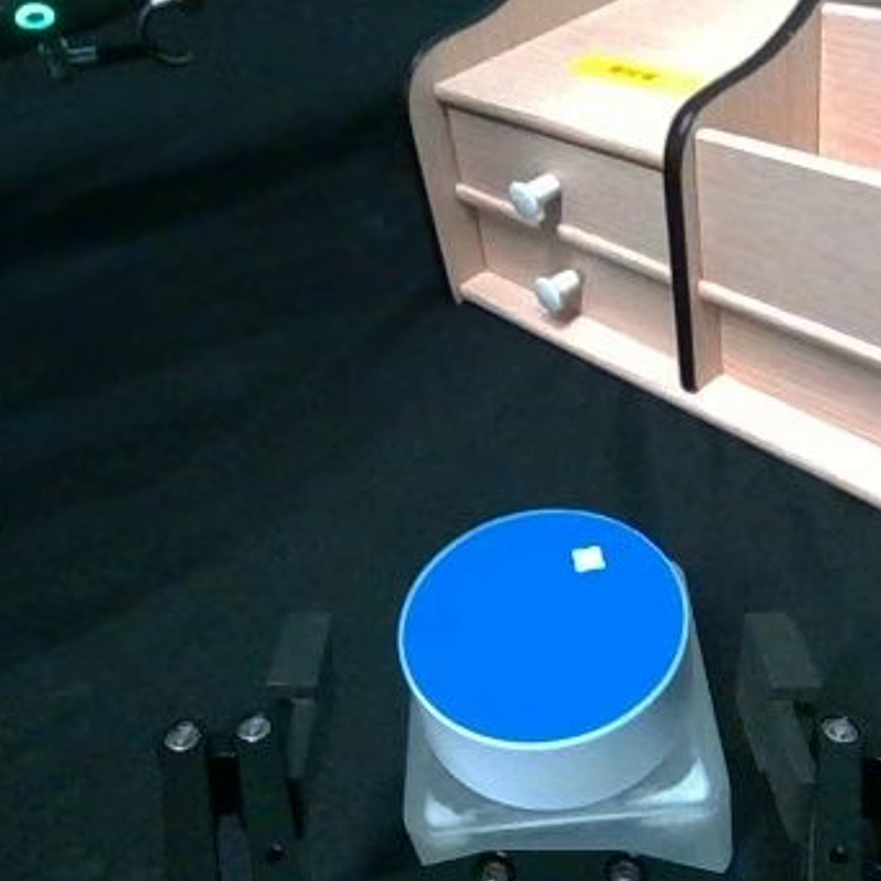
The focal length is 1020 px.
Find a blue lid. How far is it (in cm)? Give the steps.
Pixel: (544, 627)
Endpoints: (400, 627), (689, 627)
Apparent size = 689 - 400 = 289 px
True size ~ 5.3 cm
Depth = focal length * true size / apparent size = 1020 * 5.3 / 289 = 18.7 cm
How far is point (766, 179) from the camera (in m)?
0.25
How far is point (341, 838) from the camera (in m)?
0.22
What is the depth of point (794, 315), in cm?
26.8
